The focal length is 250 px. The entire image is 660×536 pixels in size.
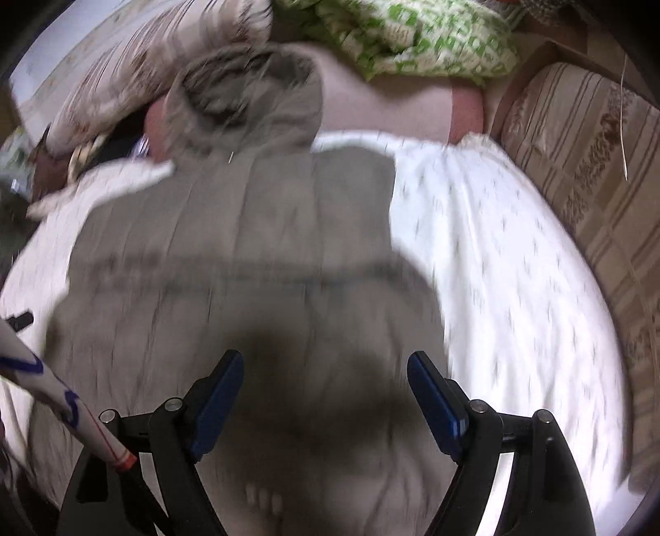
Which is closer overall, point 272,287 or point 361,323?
point 361,323

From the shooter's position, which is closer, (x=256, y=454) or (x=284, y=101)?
(x=256, y=454)

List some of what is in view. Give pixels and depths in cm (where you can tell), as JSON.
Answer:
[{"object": "jacket", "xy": [256, 256], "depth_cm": 21.6}, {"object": "striped sofa cushion", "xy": [585, 164]}, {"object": "green patterned quilt", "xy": [412, 37]}, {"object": "pink bolster", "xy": [383, 107], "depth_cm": 39.5}]

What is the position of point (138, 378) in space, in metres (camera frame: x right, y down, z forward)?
(-0.166, 0.083, 0.168)

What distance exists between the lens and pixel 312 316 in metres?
0.197

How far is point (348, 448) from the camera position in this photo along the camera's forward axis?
0.134 m

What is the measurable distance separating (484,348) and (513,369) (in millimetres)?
38

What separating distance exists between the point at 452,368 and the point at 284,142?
37.3cm

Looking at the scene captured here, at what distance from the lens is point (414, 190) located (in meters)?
0.326

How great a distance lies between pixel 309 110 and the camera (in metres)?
0.334

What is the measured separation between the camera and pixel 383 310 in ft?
0.617

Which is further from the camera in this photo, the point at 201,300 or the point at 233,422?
the point at 201,300

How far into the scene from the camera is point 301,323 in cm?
19.3

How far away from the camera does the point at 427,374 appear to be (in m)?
0.090

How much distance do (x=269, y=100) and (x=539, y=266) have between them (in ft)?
1.637

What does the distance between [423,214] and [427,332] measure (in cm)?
18.5

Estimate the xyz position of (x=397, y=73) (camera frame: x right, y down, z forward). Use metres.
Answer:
(0.134, -0.402, 0.344)

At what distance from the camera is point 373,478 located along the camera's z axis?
4.72 inches
